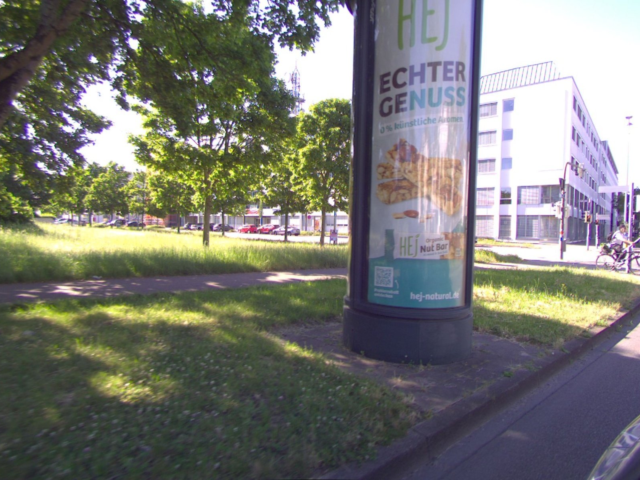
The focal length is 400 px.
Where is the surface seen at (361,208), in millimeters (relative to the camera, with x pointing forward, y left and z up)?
(4381, -459, 332)

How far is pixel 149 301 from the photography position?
6184mm

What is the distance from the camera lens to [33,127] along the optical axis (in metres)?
11.1

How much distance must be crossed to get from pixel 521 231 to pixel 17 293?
172ft

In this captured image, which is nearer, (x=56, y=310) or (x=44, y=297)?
(x=56, y=310)

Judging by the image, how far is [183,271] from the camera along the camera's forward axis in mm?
9903

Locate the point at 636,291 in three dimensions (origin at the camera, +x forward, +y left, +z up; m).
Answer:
(8.98, -7.07, -1.10)

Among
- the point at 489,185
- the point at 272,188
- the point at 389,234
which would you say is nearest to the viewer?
the point at 389,234

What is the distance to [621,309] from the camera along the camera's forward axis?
721cm

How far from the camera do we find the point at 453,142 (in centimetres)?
415

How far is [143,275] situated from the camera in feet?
30.5

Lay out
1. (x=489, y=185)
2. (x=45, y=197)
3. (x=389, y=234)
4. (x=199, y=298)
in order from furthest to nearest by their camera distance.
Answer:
(x=45, y=197), (x=489, y=185), (x=199, y=298), (x=389, y=234)

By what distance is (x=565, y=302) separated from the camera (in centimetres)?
674

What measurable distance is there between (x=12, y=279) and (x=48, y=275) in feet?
2.14

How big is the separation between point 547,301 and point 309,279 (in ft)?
15.2

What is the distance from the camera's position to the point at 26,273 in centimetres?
828

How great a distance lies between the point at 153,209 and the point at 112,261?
1660 inches

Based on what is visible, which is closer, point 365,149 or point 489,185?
point 365,149

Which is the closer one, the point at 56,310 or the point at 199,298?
the point at 56,310

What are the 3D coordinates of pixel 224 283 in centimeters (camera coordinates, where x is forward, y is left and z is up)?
(853, 205, -89)

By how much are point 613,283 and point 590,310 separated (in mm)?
3910

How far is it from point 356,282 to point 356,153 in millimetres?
1397

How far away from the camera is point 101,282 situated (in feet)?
26.6
